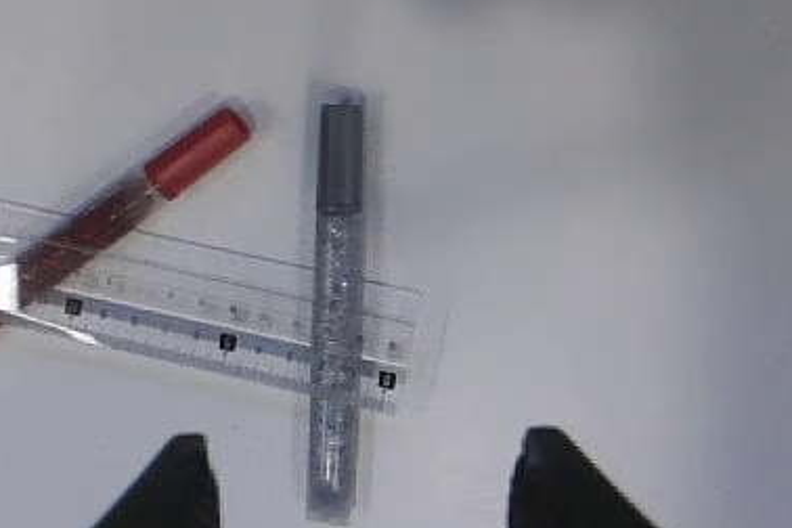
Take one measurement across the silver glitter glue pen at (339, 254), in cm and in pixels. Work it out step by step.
Physical span ~ 13.0 cm
Edges: (330, 522), (345, 99)
Span in pixels = sqrt((345 - 330)**2 + (522 - 99)**2) = 423 px
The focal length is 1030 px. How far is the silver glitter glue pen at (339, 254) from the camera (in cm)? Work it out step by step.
Depth = focal length * physical span / span in pixels = 1030 * 13.0 / 423 = 31.7 cm
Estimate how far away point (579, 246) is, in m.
0.306
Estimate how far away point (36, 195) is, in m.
0.332
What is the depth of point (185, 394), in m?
0.332
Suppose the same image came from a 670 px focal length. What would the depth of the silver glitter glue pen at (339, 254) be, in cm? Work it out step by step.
Depth = focal length * physical span / span in pixels = 670 * 13.0 / 423 = 20.6 cm
